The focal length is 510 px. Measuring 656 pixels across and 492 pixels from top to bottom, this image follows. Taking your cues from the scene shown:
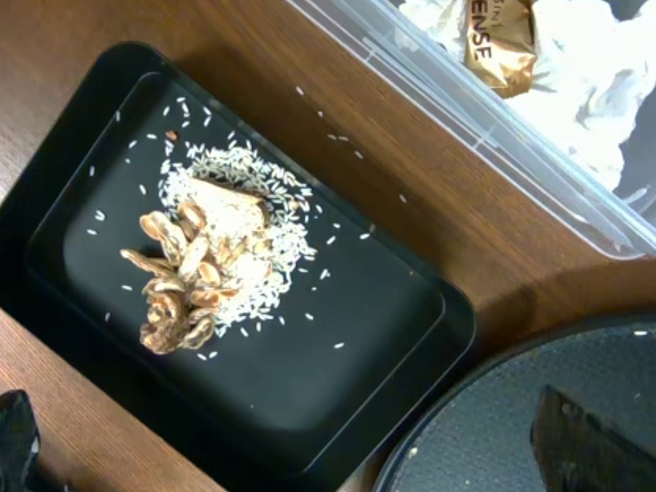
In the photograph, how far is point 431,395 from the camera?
0.344m

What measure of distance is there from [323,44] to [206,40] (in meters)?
0.074

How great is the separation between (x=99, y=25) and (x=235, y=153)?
12.3 centimetres

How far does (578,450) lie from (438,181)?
0.253 metres

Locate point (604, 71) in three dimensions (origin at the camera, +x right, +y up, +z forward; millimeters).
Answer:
(153, 97, 292)

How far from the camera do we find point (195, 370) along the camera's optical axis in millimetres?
345

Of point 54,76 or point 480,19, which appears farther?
point 54,76

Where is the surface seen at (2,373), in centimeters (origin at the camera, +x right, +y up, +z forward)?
(-23.6, -9.3, 35.2)

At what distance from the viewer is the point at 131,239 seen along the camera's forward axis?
1.096 feet

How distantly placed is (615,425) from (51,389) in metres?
0.380

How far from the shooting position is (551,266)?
12.98 inches

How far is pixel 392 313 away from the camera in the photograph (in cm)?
33.5

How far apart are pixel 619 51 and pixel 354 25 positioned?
0.148 metres

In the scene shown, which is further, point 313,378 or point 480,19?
point 313,378

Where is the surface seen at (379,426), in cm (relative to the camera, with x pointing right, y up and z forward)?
(3.3, -11.8, 33.8)

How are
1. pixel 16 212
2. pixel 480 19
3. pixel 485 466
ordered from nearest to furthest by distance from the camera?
pixel 480 19, pixel 16 212, pixel 485 466

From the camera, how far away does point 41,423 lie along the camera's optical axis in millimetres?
356

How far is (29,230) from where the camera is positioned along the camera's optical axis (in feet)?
1.076

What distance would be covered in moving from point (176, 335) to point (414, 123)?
202 mm

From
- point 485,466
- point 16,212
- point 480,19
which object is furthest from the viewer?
point 485,466

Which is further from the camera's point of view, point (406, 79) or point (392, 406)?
point (392, 406)

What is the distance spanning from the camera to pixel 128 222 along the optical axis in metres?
0.333

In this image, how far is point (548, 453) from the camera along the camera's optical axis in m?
0.094
